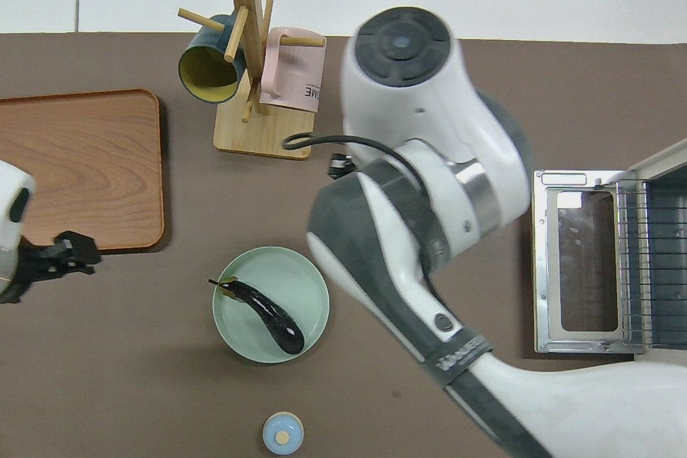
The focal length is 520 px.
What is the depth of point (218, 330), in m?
0.842
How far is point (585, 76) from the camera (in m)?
0.885
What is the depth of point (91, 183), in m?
0.856
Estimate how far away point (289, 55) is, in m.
0.675
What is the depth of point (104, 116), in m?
0.873
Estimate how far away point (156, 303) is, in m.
0.847
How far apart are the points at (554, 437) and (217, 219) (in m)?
0.635
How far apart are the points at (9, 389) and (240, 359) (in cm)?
37.1
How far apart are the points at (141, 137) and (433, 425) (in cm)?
66.8
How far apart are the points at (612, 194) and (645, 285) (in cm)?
15.1
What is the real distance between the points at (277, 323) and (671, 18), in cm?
84.8
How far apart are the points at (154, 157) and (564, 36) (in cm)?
72.1
